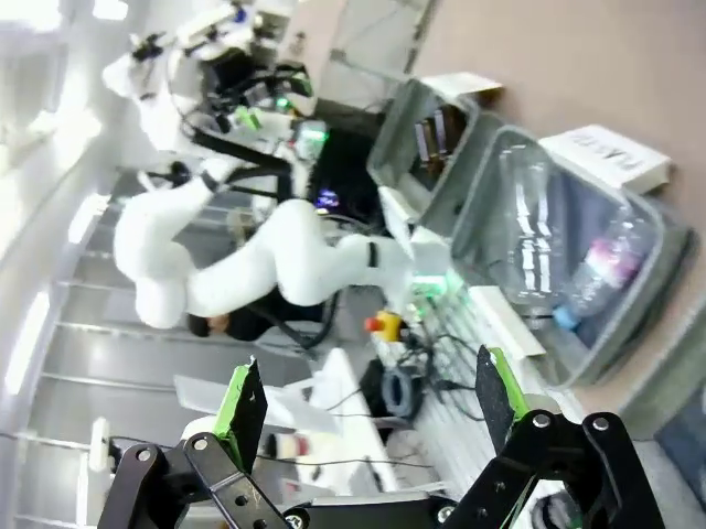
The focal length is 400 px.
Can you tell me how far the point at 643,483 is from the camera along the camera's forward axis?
2.55 inches

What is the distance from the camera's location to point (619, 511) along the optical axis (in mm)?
61

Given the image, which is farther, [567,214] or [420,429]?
[420,429]

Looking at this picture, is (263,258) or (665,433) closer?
(665,433)

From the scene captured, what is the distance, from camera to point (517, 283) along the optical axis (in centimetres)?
50.7

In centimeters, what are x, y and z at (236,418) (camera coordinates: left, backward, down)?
(3.4, -11.5, 4.3)

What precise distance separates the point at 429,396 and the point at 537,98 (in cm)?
62.5

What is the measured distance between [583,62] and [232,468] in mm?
648

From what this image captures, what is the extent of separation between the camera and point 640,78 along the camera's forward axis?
1.215 feet

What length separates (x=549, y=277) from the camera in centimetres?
47.1

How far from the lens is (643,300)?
30.8cm

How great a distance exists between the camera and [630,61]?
1.253ft

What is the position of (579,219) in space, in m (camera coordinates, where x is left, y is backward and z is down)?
(-0.288, -0.436, -0.069)

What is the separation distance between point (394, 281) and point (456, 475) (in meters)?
0.43

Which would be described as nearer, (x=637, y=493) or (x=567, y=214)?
(x=637, y=493)

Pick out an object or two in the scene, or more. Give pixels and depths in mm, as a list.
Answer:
- plastic-bottle basket [651,277]: 292 mm

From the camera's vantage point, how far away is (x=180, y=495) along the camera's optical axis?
0.310 ft

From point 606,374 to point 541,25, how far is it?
0.56 m
